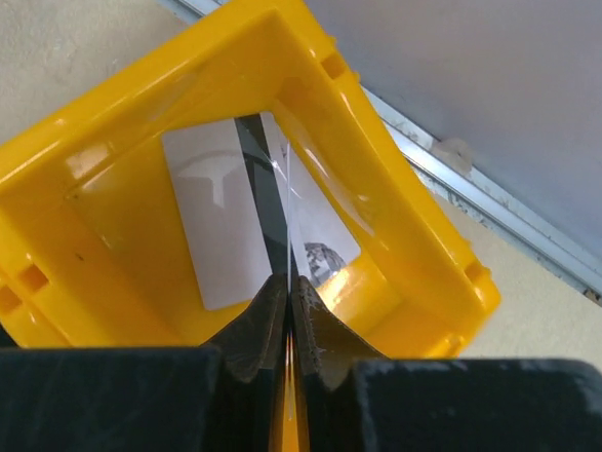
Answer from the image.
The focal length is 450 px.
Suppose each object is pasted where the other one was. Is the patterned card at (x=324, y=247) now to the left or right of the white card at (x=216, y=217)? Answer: Left
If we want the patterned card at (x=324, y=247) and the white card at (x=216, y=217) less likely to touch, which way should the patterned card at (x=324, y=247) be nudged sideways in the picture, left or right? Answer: Right
